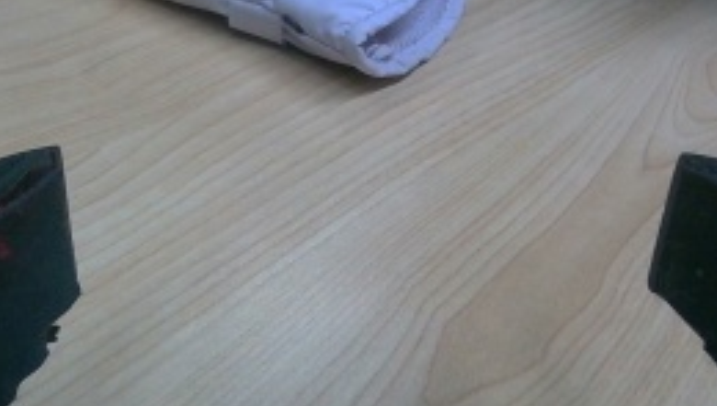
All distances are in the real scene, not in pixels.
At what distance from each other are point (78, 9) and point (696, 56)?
29.2 centimetres

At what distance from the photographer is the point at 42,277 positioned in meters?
0.079

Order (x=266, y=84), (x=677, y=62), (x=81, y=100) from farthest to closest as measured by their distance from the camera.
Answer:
(x=677, y=62) > (x=266, y=84) > (x=81, y=100)

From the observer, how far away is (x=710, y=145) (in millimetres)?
235

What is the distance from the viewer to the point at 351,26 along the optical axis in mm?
218

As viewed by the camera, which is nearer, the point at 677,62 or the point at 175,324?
the point at 175,324

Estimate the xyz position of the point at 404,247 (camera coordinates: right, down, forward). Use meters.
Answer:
(0.013, 0.013, 0.179)

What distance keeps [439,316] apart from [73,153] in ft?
0.420

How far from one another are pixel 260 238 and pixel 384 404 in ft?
0.194

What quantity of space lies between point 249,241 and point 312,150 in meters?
0.048

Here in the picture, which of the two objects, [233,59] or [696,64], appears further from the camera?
[696,64]

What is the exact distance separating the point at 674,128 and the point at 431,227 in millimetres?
120

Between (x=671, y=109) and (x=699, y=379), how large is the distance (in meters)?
0.132

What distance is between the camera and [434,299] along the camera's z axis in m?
0.165

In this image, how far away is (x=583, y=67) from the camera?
27.1 cm

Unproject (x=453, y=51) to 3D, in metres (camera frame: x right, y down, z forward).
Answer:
(0.043, -0.069, 0.271)

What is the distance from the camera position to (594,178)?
0.696 ft

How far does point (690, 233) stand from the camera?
3.33 inches

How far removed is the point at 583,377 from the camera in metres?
0.154

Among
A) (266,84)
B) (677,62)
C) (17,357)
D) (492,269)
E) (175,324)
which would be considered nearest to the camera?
(17,357)

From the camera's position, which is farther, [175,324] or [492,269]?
[492,269]

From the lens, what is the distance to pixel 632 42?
294 mm

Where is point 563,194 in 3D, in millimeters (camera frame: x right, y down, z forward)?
(67, -3, 204)
